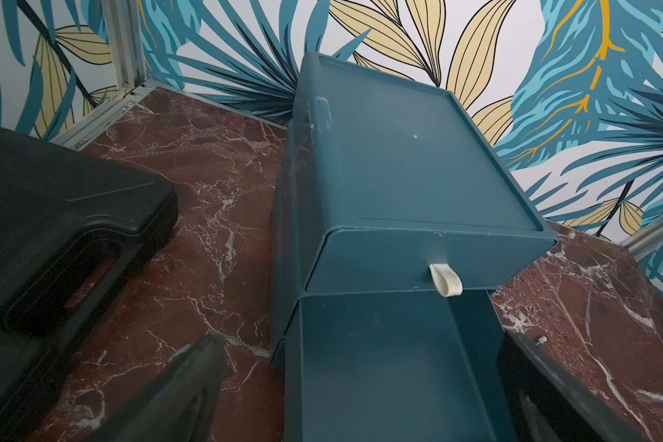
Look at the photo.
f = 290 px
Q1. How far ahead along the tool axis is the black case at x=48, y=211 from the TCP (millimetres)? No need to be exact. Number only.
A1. 158

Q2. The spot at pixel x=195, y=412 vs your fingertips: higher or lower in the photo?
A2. lower

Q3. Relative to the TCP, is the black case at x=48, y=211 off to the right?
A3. nope

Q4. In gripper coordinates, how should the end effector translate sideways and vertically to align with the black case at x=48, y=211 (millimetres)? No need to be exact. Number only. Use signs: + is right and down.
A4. -280, 52

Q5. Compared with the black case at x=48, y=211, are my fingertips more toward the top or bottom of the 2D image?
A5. bottom

